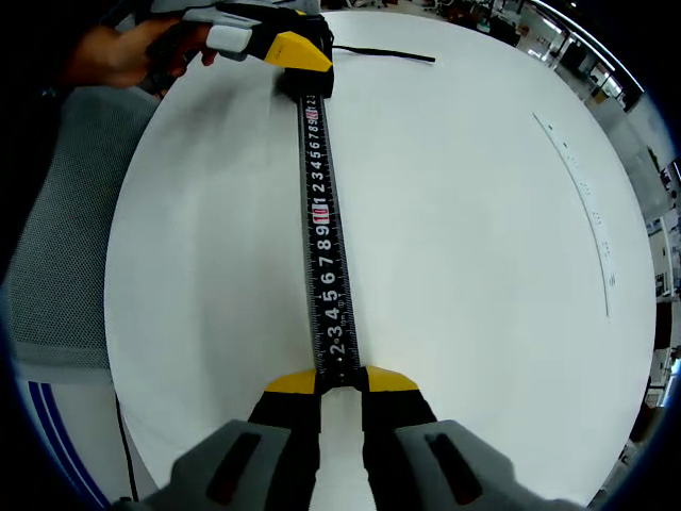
Q: With the gripper opened to 5cm, will the black tape measure near [330, 298] fit between the fingers? True or false?
A: True.
Q: What's the range from the camera to the black tape measure near [330, 298] (cm)?
A: It's about 12.3cm away.
